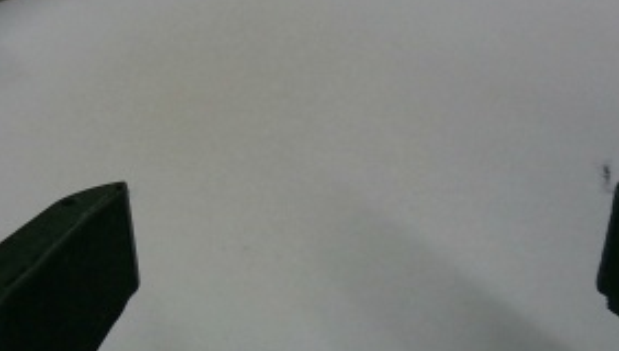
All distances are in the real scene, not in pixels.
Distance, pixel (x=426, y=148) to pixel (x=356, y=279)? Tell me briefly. Estimated: 6 cm.
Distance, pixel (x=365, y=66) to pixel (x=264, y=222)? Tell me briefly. Estimated: 9 cm.
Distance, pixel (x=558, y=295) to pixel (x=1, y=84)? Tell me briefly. Estimated: 32 cm.
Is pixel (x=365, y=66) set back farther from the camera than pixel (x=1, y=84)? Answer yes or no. no
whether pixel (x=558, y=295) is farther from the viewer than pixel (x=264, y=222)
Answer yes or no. no
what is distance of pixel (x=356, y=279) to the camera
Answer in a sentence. Its depth is about 15 cm.
